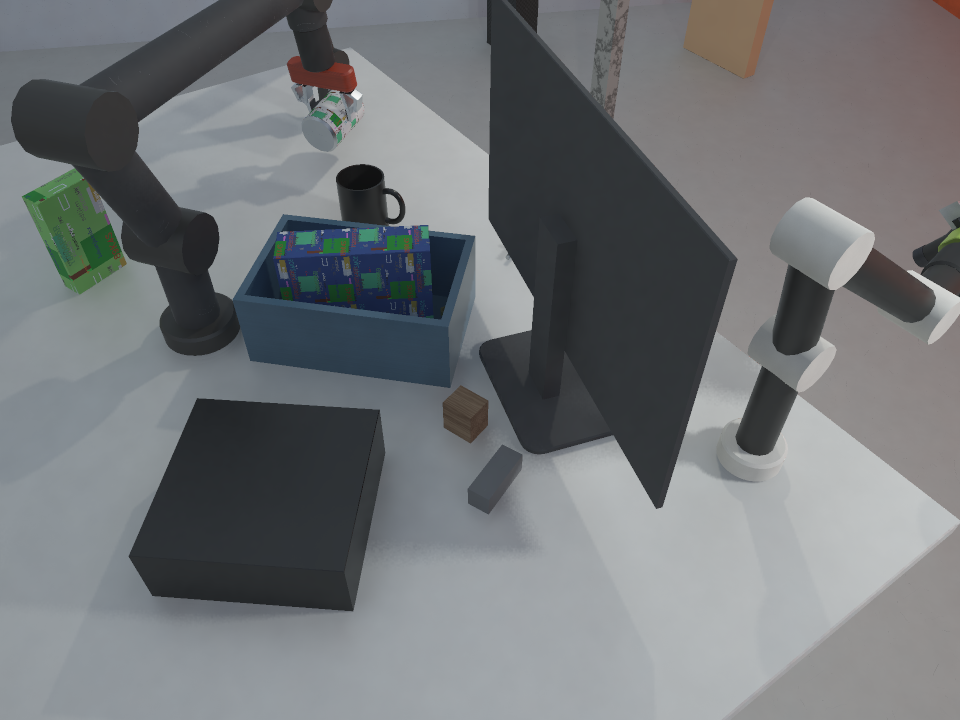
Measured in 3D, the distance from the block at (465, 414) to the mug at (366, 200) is 18.3 inches.
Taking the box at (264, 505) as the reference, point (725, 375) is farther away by 10.4 inches.
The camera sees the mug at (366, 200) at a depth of 51.4 inches.
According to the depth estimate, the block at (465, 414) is 40.5 inches from the camera.
